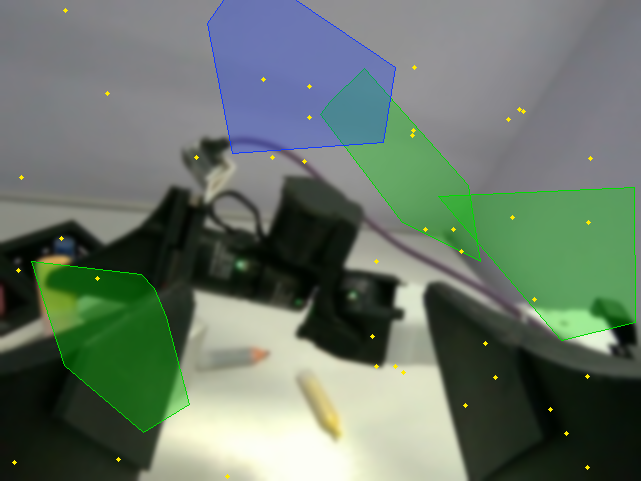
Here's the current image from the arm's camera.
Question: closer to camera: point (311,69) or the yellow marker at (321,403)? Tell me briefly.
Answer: The yellow marker at (321,403), it seems.

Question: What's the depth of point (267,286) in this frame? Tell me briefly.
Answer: 13.0 inches from the camera.

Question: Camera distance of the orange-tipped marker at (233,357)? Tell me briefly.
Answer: The depth is 21.1 inches.

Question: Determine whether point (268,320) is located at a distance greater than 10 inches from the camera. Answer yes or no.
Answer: Yes.

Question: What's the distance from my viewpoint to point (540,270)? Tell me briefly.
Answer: 36.0 inches, roughly.

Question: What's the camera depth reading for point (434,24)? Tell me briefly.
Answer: That's 28.7 inches.

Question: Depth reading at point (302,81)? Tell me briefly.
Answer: I'd estimate 28.2 inches.

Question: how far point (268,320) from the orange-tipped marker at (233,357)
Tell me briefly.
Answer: roughly 4.0 inches

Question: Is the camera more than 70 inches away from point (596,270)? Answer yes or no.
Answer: No.

